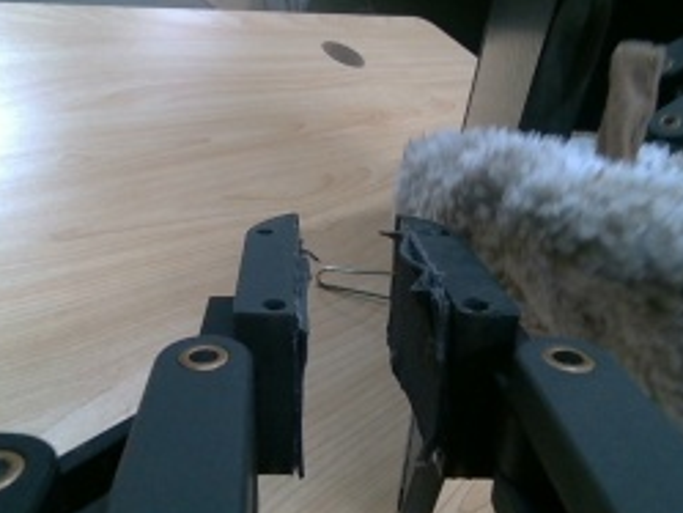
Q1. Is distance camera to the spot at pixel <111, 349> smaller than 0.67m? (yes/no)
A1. yes

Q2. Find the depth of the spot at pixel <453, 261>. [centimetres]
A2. roughly 9.4cm

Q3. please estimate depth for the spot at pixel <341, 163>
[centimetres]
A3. roughly 47.2cm

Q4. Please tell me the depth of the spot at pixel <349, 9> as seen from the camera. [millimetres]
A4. roughly 1532mm

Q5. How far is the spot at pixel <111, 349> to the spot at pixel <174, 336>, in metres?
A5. roughly 0.032m

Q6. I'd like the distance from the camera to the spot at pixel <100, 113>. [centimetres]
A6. roughly 38.8cm

